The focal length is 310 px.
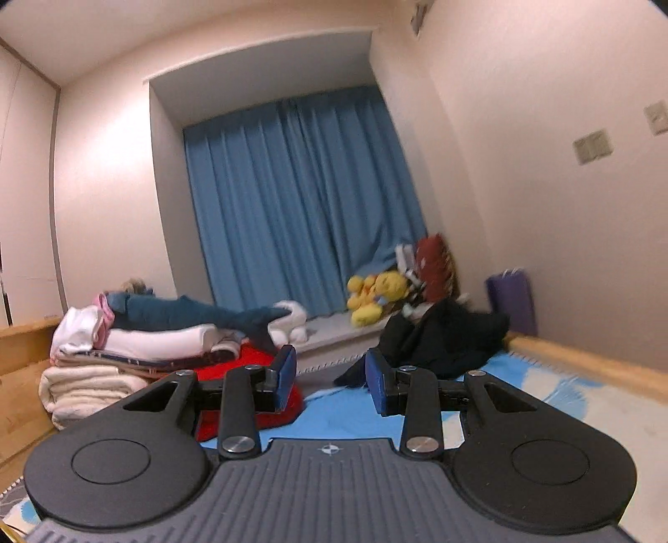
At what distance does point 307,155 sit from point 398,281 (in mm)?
1251

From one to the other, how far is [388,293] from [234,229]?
1.217m

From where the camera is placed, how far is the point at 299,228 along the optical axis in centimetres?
222.1

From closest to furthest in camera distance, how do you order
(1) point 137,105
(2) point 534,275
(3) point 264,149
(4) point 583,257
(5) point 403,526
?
(5) point 403,526, (4) point 583,257, (2) point 534,275, (1) point 137,105, (3) point 264,149

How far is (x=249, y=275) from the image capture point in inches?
85.29

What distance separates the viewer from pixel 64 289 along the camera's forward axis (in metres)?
1.366

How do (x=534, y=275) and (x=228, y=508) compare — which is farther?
(x=534, y=275)

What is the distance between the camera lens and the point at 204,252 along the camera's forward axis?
2.125 m

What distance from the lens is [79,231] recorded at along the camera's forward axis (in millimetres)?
1381

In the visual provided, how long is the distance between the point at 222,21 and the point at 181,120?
2.790 ft

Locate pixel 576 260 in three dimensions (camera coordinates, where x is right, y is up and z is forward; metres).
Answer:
(1.001, 0.081, 0.978)

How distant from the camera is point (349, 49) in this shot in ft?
5.811

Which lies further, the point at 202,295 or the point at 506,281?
the point at 202,295

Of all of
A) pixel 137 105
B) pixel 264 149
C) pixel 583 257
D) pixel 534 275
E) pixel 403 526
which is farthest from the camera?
pixel 264 149

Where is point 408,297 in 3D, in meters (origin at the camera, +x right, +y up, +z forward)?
(0.430, -0.094, 1.677)

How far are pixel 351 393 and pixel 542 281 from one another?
1.001 metres

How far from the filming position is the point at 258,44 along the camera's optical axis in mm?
1516

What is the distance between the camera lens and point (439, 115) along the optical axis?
1.612 meters

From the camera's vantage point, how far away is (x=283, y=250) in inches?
86.76

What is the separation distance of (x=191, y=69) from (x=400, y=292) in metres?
1.900

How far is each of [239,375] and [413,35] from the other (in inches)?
93.65

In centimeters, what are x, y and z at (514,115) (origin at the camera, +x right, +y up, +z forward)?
(84.6, 75.5, 110.6)

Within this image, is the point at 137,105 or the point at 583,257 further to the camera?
the point at 137,105
